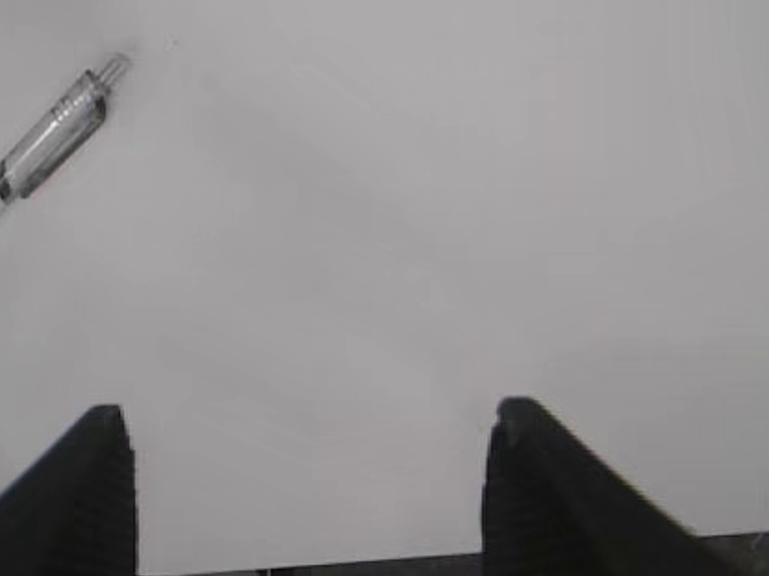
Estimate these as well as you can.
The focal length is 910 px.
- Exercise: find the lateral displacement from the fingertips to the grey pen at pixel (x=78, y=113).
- Probably 7.4 centimeters left.
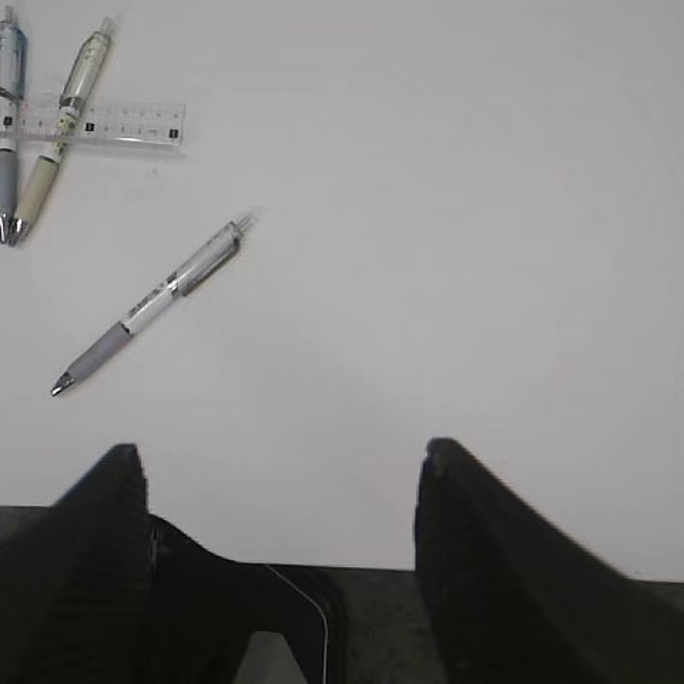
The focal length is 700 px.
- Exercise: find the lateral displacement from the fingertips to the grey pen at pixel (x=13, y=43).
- Probably 15.0 centimeters left.
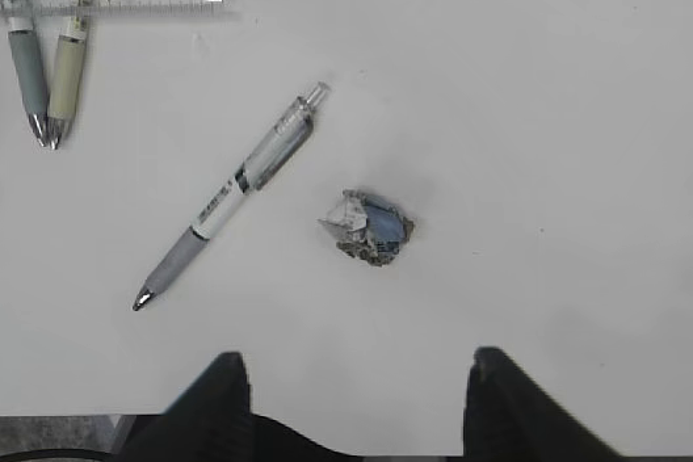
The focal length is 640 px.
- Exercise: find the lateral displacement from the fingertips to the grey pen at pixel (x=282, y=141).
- Probably 2.9 centimeters left.
